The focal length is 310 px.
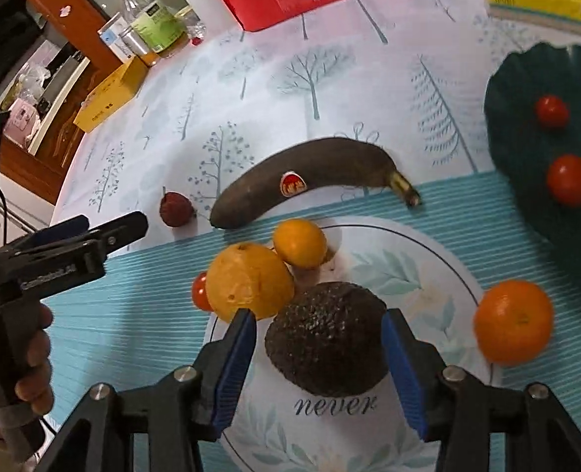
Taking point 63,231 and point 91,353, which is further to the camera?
point 91,353

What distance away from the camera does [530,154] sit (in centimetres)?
14.9

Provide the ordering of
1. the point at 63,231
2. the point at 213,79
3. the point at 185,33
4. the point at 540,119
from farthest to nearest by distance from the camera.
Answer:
the point at 185,33 → the point at 213,79 → the point at 63,231 → the point at 540,119

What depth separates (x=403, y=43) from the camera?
24.8 cm

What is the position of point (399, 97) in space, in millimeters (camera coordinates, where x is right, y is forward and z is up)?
(90, 223, 117)

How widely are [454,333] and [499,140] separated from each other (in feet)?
0.400

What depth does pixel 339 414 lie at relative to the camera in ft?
0.516

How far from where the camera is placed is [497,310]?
116mm

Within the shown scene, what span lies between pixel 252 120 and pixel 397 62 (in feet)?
0.506

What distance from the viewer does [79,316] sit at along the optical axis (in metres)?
0.303

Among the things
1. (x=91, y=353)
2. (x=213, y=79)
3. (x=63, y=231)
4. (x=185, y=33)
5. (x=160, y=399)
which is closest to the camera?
(x=160, y=399)

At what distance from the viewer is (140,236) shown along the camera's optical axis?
0.186 meters

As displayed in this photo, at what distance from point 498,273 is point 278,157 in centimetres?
16.4

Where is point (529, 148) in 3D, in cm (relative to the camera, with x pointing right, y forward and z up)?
(15.9, 15.1, 6.0)

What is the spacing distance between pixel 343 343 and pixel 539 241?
139mm

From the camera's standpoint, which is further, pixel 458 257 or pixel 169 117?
pixel 169 117

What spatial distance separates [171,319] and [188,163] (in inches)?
6.32

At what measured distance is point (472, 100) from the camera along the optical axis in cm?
19.4

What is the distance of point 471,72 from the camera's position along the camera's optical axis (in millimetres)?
203

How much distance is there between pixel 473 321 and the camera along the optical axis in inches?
5.70

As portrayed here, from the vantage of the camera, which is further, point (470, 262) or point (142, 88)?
point (142, 88)

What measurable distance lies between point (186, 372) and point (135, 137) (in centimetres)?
41.7

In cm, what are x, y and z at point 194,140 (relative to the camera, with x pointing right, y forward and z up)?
(-10.9, 31.6, 10.6)
